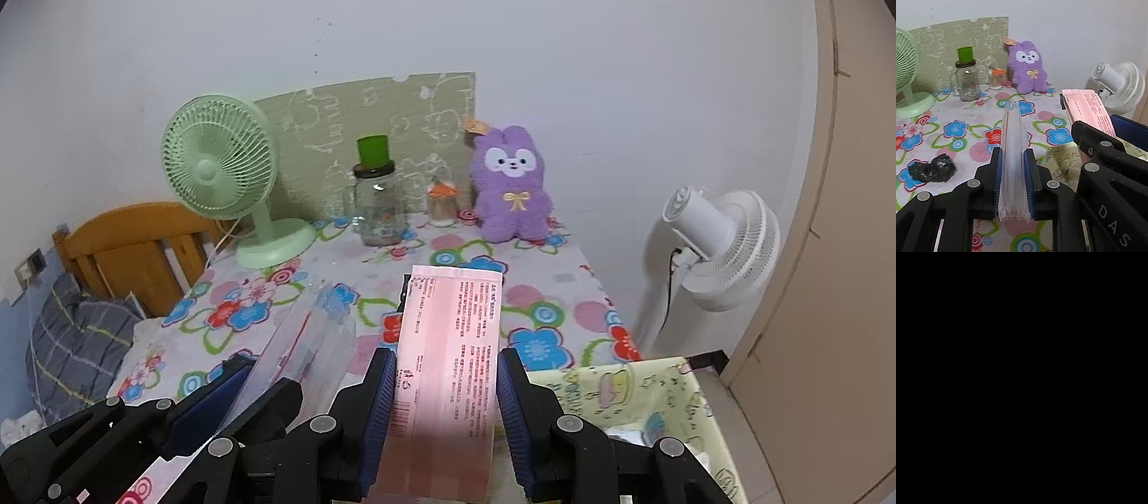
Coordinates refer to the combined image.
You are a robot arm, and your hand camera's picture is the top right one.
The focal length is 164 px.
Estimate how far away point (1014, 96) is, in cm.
59.1
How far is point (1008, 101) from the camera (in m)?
0.562
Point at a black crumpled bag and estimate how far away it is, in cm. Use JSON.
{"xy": [932, 169], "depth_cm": 28.8}
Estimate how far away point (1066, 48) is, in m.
0.712
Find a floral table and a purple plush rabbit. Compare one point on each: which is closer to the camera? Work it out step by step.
Floral table: pixel (962, 142), depth ~ 39.6 cm
Purple plush rabbit: pixel (1028, 71), depth ~ 58.4 cm
Compare the depths: 39.6 < 58.4
Answer: floral table
